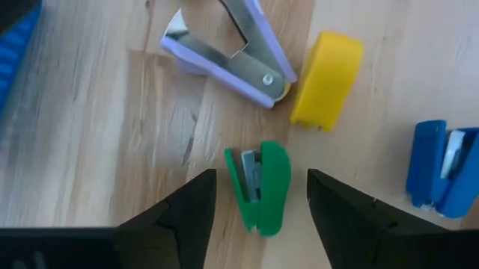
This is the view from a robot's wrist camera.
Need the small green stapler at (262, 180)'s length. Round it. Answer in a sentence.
The maximum extent of the small green stapler at (262, 180) is roughly 4 cm.

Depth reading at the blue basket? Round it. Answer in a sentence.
The range from the camera to the blue basket is 11 cm.

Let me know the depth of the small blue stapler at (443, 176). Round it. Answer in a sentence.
Relative to the camera, the small blue stapler at (443, 176) sits at a depth of 10 cm.

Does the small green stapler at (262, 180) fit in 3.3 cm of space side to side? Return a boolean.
true

